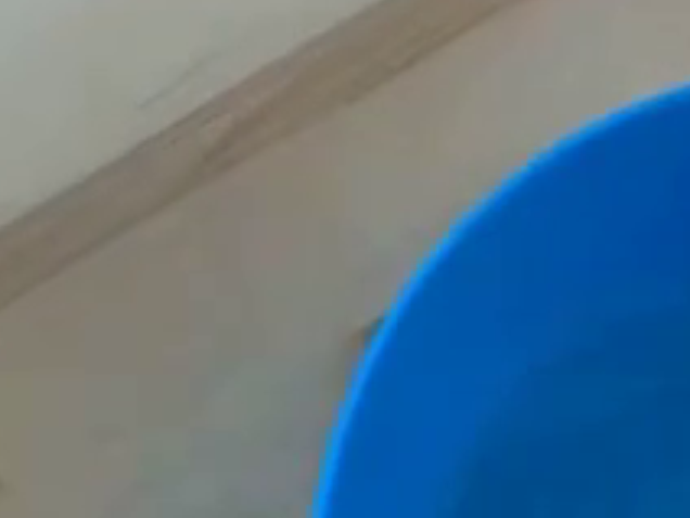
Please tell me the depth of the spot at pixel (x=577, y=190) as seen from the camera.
approx. 14 cm
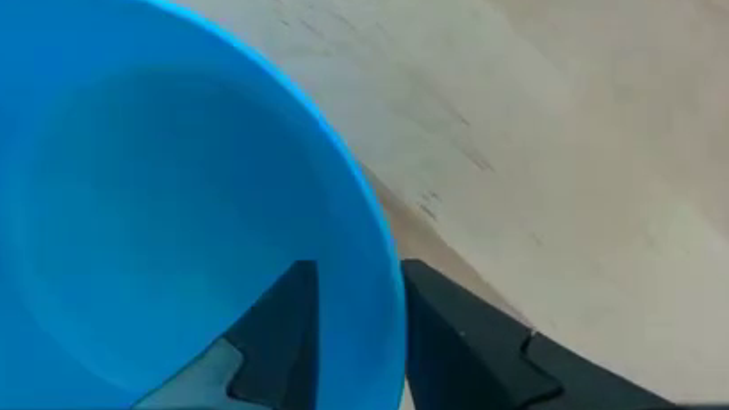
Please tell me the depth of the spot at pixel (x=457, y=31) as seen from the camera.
approx. 13 cm
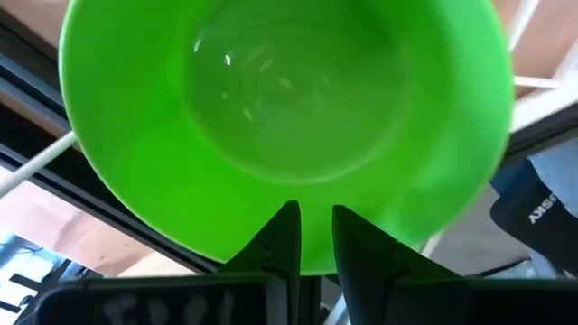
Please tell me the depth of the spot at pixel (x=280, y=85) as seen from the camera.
approx. 12 cm
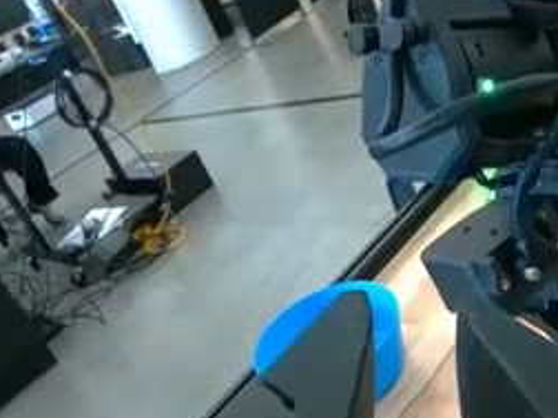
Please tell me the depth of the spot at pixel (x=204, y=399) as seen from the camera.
approx. 215 cm
